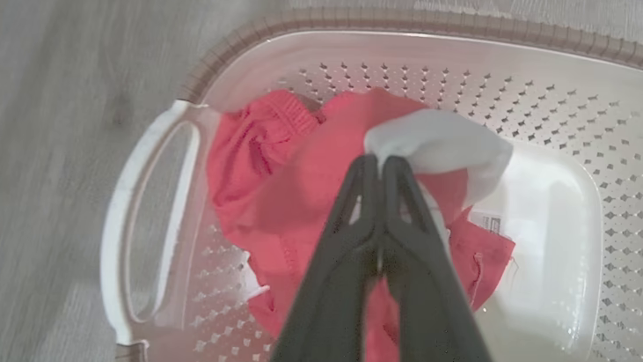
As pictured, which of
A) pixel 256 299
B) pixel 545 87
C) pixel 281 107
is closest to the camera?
pixel 545 87

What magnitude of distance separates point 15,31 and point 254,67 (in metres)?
0.380

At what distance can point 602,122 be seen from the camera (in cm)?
23.1

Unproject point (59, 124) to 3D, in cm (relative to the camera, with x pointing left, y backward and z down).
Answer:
(25.1, -45.7, -5.6)

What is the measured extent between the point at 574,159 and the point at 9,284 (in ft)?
1.634

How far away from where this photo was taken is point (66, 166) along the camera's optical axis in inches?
17.68

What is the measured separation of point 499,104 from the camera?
26.0 centimetres

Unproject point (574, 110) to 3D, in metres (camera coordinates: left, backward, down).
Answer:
(-0.149, -0.234, -0.040)

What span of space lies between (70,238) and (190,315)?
21.8 cm

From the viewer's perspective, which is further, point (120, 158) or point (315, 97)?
point (120, 158)

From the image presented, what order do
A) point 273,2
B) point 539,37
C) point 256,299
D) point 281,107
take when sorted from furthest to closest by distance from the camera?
1. point 273,2
2. point 256,299
3. point 281,107
4. point 539,37

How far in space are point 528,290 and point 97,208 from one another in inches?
14.96

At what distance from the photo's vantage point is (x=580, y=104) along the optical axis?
22.6 cm

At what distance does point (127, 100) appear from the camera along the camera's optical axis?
44.0 centimetres

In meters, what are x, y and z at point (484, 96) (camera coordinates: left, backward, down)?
(-0.101, -0.255, -0.052)

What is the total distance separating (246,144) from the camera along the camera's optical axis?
26.6cm

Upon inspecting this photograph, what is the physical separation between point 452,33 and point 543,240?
0.666ft

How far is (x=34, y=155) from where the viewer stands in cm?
46.0

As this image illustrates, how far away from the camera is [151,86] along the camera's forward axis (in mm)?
435

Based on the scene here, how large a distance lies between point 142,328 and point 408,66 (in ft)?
0.647

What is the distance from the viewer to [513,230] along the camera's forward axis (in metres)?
0.336

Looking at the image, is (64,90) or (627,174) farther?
(64,90)

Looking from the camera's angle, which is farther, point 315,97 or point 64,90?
point 64,90
